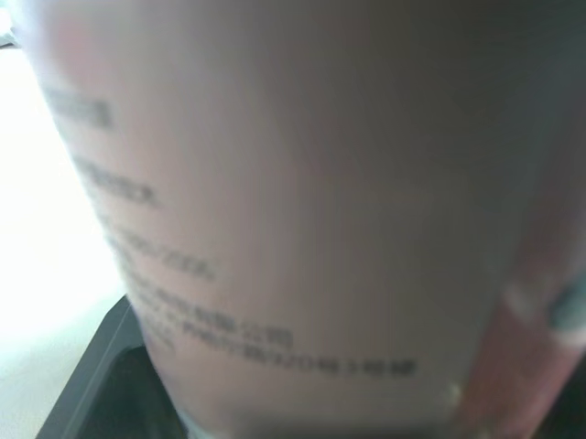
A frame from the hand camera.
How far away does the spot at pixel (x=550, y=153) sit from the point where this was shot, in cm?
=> Approx. 4 cm.
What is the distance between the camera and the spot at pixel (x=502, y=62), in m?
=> Approx. 0.04 m.
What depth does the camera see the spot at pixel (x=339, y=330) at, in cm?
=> Approx. 4 cm.
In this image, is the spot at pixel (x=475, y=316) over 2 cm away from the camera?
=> Yep.
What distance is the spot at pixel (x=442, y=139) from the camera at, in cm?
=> Approx. 4 cm.
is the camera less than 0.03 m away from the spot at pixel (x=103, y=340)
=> Nope.
